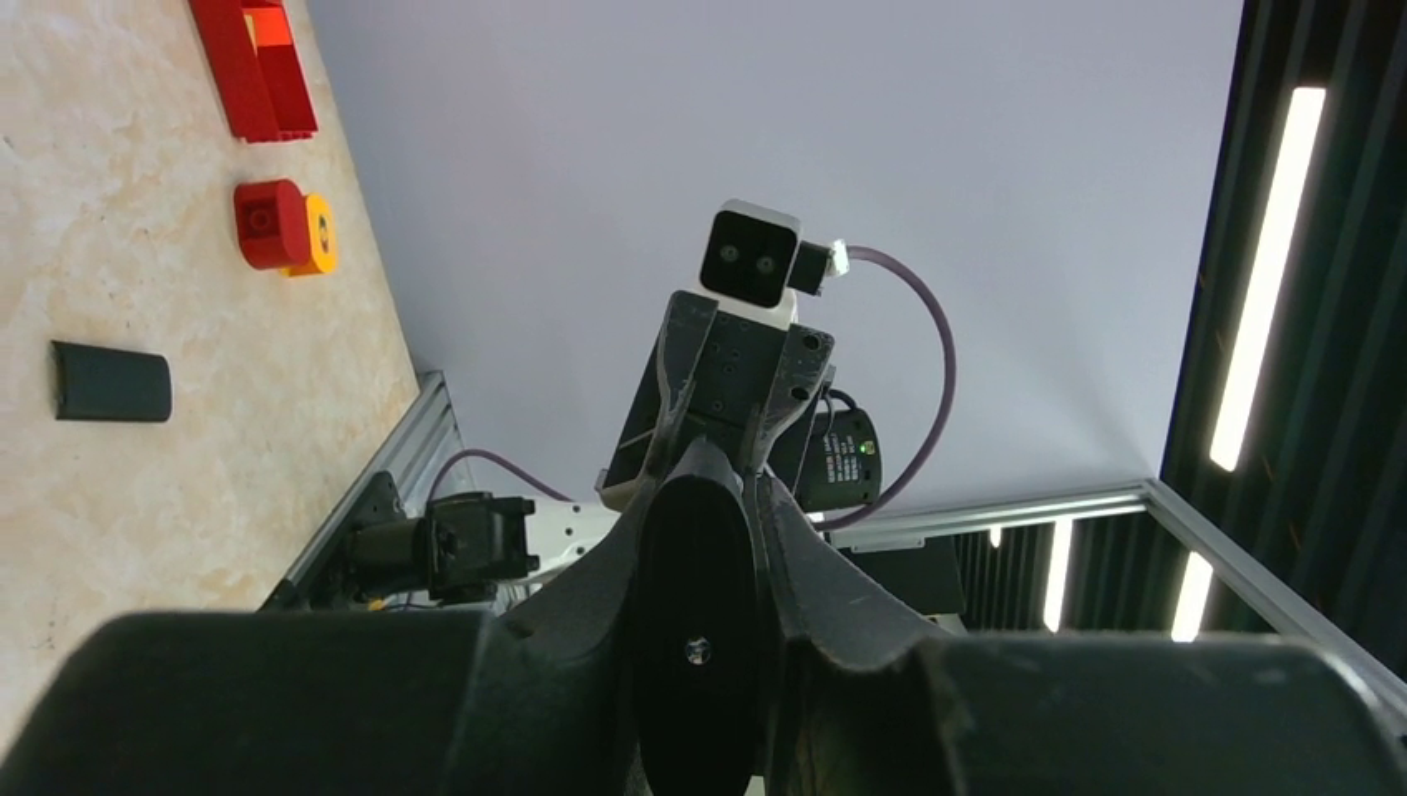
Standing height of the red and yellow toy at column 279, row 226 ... 3.5 centimetres
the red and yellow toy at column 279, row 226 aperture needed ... 7.4 centimetres
